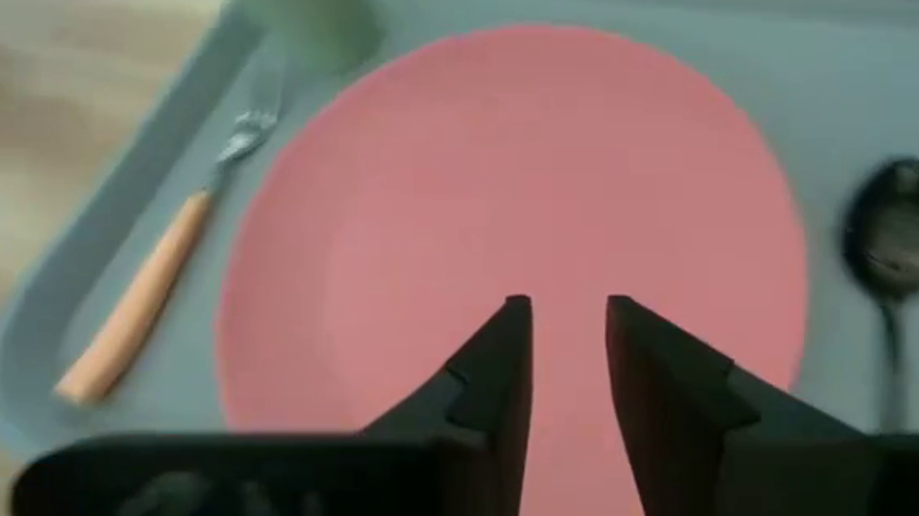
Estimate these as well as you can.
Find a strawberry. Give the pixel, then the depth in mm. Strawberry not visible
